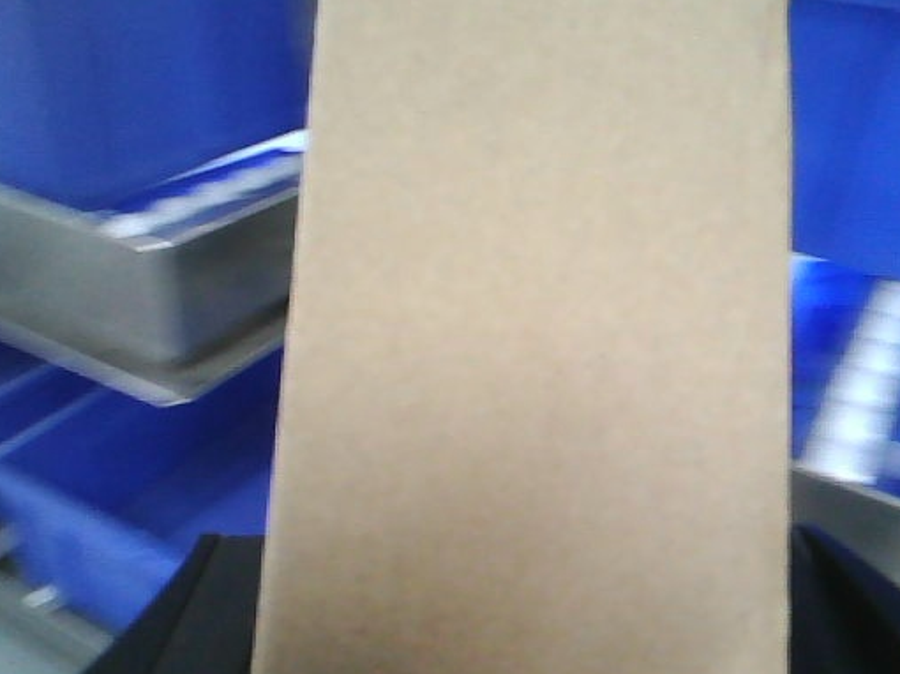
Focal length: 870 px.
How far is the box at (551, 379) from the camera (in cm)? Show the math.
Actual size ≈ 4.8 cm
Edge pixels: (283, 378), (787, 380)
Size in the image = √((787 - 283)² + (380 - 378)²) = 504 px
Depth = focal length × actual size / size in the image = 870 × 4.8 / 504 = 8.3 cm
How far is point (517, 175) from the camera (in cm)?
8.4
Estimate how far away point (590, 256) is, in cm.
8.3
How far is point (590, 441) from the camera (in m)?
0.082
